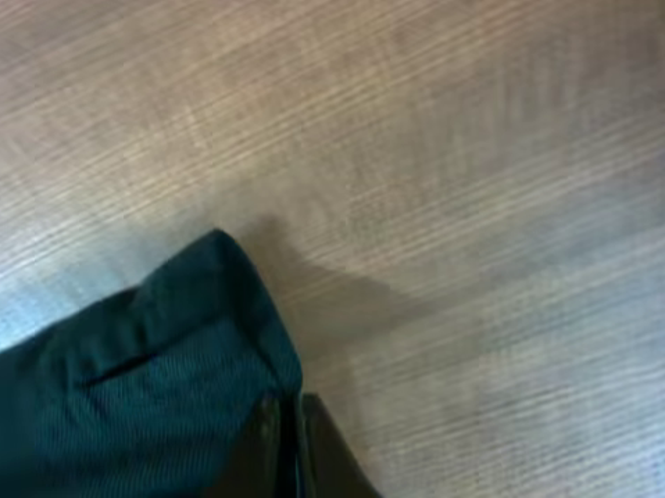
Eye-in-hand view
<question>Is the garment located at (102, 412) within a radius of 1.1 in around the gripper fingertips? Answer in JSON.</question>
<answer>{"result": false}</answer>
